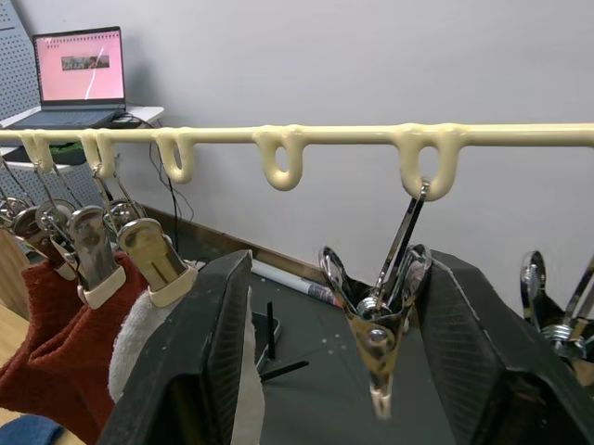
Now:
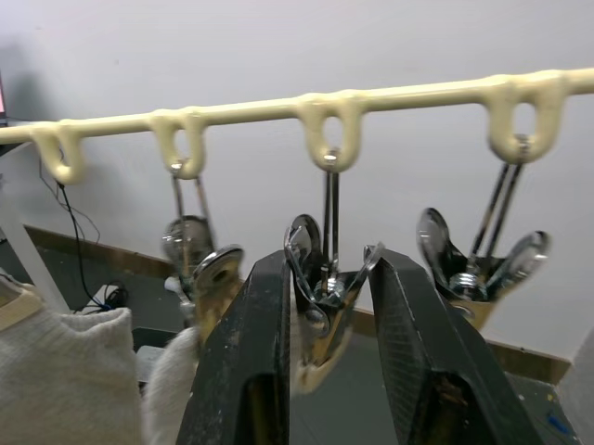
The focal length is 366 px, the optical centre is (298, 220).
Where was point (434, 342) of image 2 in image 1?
on the gripper
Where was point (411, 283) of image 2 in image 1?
on the gripper
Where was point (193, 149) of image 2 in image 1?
moved
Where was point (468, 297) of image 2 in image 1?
on the gripper
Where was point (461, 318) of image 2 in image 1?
on the gripper
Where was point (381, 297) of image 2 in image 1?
on the gripper
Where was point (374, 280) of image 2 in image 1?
on the gripper
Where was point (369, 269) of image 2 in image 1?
on the gripper
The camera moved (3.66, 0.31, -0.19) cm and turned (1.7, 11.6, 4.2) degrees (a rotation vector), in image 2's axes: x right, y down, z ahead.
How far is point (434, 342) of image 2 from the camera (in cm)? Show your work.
In image 1: it moves with the camera, so can't triangulate
Depth by eye ≈ 6.5 cm
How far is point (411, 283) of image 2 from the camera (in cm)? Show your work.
In image 1: it moves with the camera, so can't triangulate
Depth by eye ≈ 8.0 cm
